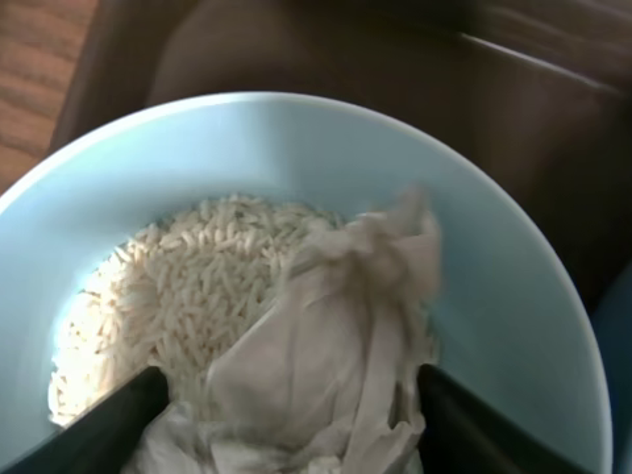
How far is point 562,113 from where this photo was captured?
0.418 feet

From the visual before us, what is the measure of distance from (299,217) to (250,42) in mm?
53

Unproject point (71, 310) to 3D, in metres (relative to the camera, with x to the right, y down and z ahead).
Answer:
(-0.058, 0.017, 0.097)

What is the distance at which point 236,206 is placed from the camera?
105 millimetres

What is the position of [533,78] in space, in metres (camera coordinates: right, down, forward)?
(0.062, -0.045, 0.126)

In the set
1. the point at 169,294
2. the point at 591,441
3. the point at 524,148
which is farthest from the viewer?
the point at 524,148

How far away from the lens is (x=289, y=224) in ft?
0.347

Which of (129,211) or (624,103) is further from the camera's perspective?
(624,103)

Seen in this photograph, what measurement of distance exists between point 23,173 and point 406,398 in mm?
113

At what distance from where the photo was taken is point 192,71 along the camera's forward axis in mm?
116

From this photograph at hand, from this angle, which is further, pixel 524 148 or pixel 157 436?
pixel 524 148

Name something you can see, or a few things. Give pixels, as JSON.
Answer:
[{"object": "small light blue bowl", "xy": [520, 303]}, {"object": "crumpled white tissue", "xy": [348, 328]}]

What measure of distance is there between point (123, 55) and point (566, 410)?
0.434ft

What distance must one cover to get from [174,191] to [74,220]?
0.86 inches

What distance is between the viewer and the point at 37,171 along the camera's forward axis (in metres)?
0.072

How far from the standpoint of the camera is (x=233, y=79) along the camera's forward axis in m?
0.117

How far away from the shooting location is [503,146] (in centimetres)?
12.5

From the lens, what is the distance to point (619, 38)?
0.122m
